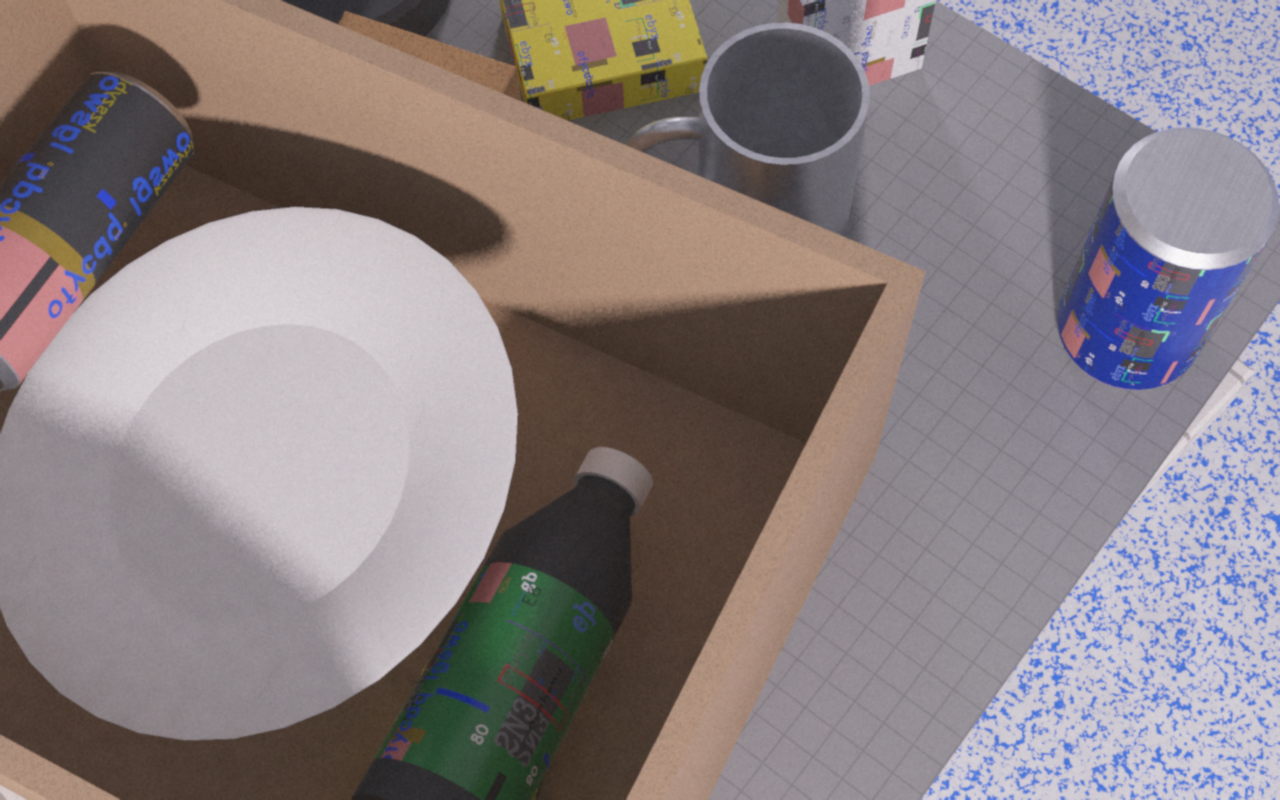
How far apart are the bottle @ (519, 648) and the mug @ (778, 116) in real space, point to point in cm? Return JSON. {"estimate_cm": 29.4}
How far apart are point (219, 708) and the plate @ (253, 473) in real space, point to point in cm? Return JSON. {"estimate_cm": 9.6}
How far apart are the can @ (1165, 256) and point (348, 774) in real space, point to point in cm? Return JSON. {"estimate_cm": 39.3}
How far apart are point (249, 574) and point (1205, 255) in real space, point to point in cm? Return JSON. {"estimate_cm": 39.1}
